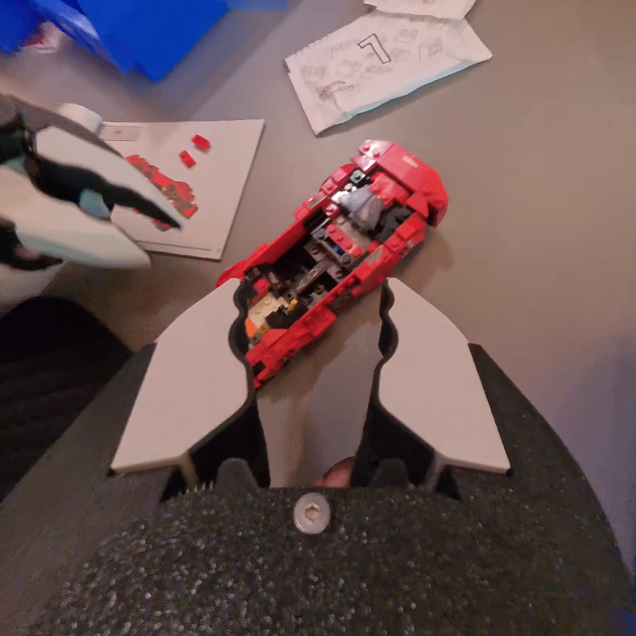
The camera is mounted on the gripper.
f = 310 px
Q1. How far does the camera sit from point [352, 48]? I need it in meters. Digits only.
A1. 0.237

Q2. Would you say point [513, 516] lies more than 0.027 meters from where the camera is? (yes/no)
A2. Yes

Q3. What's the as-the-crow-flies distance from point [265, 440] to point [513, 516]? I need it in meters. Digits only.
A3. 0.151

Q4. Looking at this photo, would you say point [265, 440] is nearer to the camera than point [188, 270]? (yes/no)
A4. Yes

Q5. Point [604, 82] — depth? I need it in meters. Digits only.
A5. 0.186

